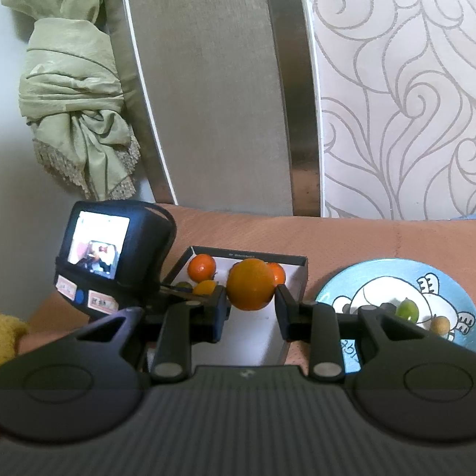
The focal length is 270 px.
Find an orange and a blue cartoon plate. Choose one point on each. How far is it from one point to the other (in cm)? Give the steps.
Orange: pixel (251, 280), depth ≈ 13.7 cm
Blue cartoon plate: pixel (377, 281), depth ≈ 31.9 cm
Difference across the image ≈ 17.1 cm
Depth difference = 31.9 - 13.7 = 18.2 cm
Distance = √(difference across the image² + depth difference²) = √(17.1² + 18.2²) = 25.0 cm
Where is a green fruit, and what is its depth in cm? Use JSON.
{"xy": [408, 311], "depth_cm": 25.6}
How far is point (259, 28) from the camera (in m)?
0.365
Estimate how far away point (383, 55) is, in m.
0.370
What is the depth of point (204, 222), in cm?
52.6
